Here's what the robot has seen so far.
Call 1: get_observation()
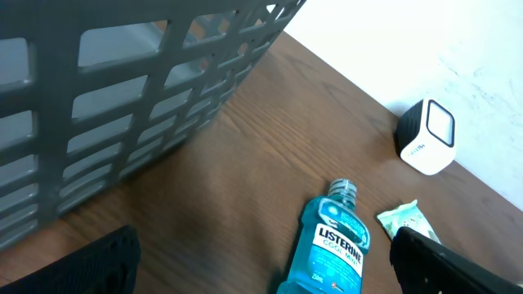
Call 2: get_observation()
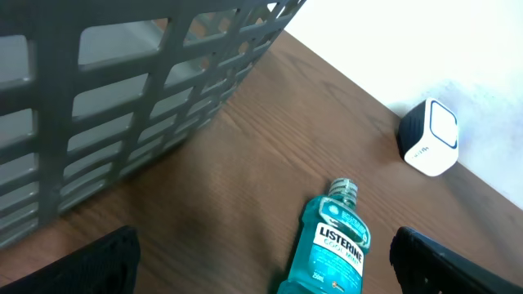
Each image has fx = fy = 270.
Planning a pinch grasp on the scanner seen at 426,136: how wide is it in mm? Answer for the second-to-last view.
Just about 130 millimetres.
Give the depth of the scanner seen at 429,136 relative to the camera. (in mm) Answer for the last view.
449 millimetres or so.
